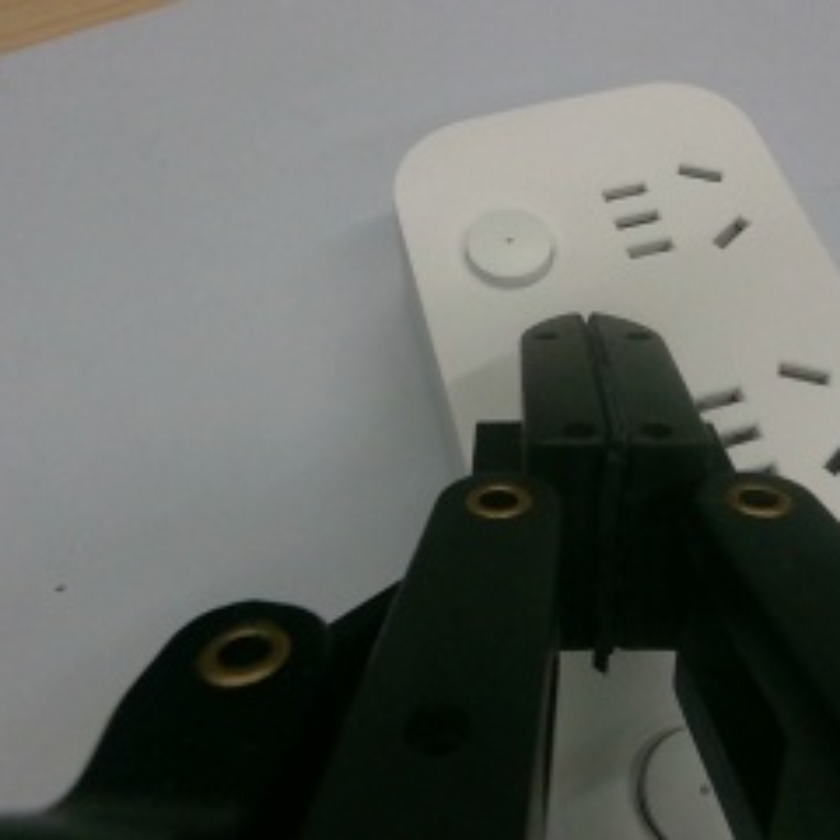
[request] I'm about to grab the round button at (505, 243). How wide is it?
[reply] 1.4 centimeters
